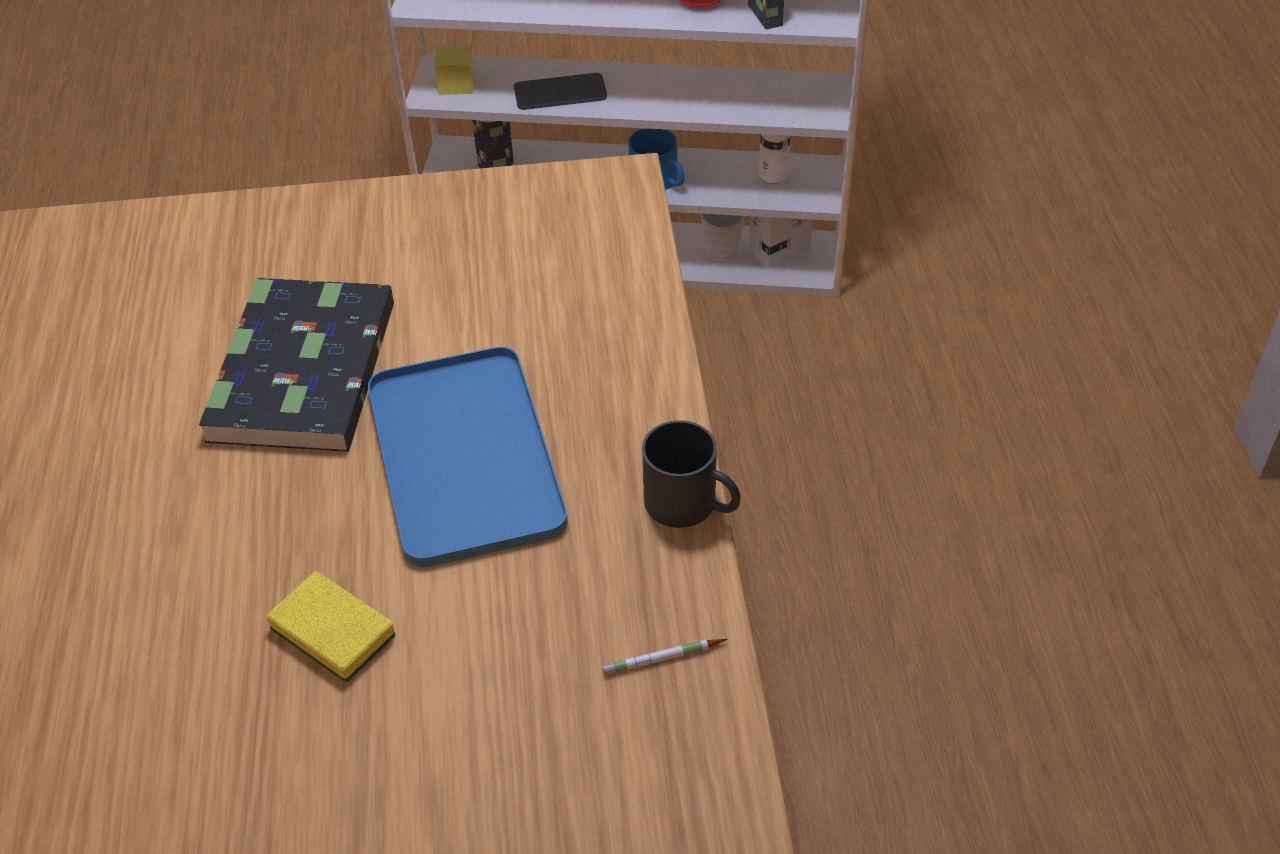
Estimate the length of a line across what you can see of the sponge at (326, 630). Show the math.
Physical size ≈ 7.7 cm
Opposite edges: (309, 655), (352, 595)
Apparent size = √((352 - 309)² + (655 - 595)²) = 74 px
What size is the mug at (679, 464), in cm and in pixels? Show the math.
Physical size ≈ 11.4 cm
Opposite edges: (665, 422), (700, 522)
Apparent size = √((700 - 665)² + (522 - 422)²) = 106 px
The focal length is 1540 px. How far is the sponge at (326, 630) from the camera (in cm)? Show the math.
Distance from the camera = focal length · physical size / apparent size = 1540 · 7.7 / 74 = 160.2 cm
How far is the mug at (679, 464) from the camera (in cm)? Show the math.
Distance from the camera = focal length · physical size / apparent size = 1540 · 11.4 / 106 = 165.6 cm
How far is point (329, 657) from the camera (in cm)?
153.8
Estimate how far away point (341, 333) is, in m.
1.842
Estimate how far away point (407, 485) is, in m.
1.716
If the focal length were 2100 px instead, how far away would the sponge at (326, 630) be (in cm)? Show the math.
Distance from the camera = focal length · physical size / apparent size = 2100 · 7.7 / 74 = 218.5 cm
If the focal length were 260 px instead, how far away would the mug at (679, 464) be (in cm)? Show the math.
Distance from the camera = focal length · physical size / apparent size = 260 · 11.4 / 106 = 28.0 cm
